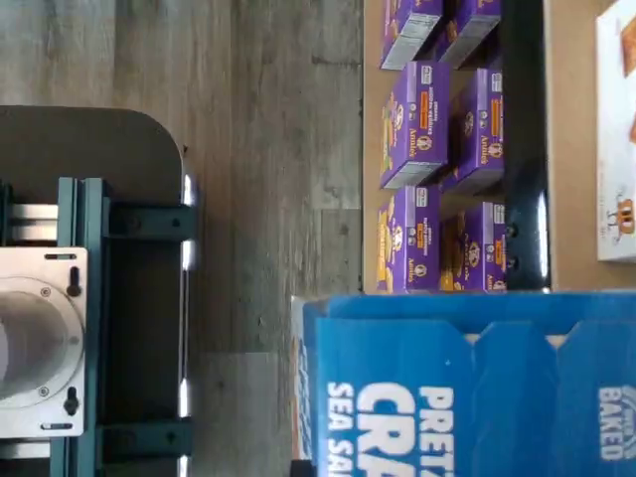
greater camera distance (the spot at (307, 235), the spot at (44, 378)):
The spot at (307, 235).
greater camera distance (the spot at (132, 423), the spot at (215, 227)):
The spot at (215, 227).
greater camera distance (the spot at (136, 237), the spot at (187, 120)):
The spot at (187, 120).
